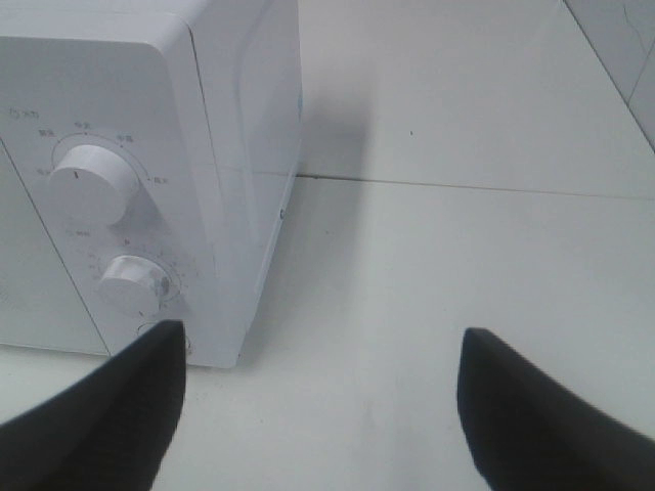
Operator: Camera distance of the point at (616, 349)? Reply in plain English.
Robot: Roughly 38.7cm from the viewpoint.
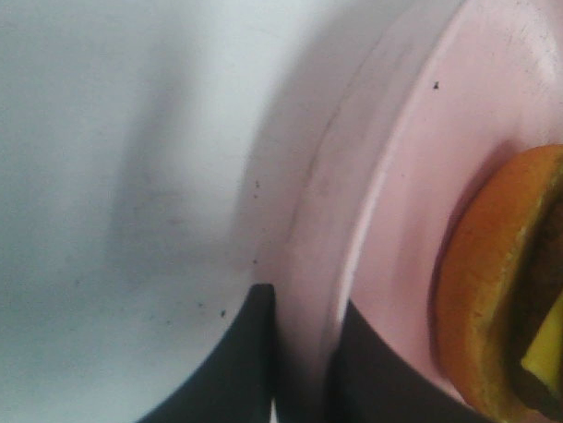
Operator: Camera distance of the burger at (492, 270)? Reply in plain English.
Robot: Roughly 14.2cm from the viewpoint.
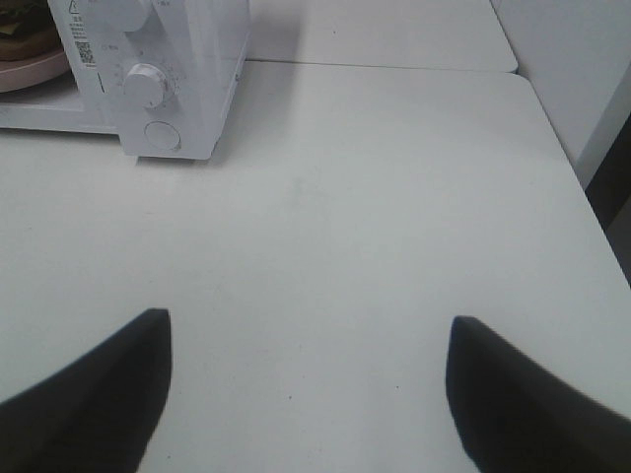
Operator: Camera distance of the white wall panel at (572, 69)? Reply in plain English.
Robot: Roughly 56.6cm from the viewpoint.
